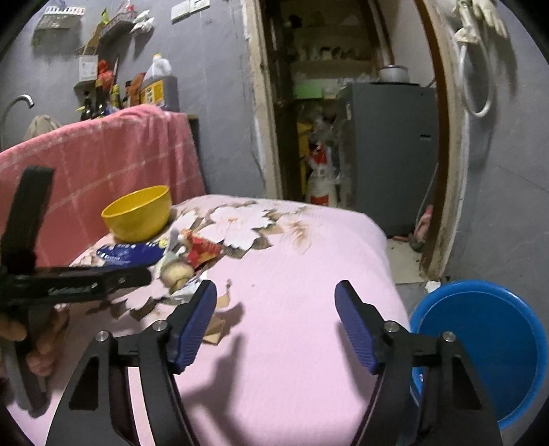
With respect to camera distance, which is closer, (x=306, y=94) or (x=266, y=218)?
(x=266, y=218)

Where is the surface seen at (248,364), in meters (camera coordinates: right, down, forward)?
(-0.017, 0.091, 0.116)

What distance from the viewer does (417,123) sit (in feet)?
2.65

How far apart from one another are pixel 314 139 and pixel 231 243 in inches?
57.71

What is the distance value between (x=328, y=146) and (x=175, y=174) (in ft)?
4.12

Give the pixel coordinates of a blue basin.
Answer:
(484, 347)

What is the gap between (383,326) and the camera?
71mm

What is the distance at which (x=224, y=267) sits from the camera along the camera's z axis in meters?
0.22

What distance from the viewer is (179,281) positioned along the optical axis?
19.1 centimetres

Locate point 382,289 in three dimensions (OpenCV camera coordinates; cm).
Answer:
(9.1, 5.5, 15.8)

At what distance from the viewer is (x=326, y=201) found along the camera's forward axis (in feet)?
5.25

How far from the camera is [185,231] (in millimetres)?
228

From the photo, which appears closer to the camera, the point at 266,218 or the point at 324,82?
the point at 266,218

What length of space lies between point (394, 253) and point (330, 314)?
3.430 feet

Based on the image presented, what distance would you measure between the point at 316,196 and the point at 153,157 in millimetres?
1302

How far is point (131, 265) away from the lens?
0.798ft

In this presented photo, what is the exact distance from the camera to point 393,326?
6.9 centimetres

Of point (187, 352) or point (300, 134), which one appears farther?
point (300, 134)
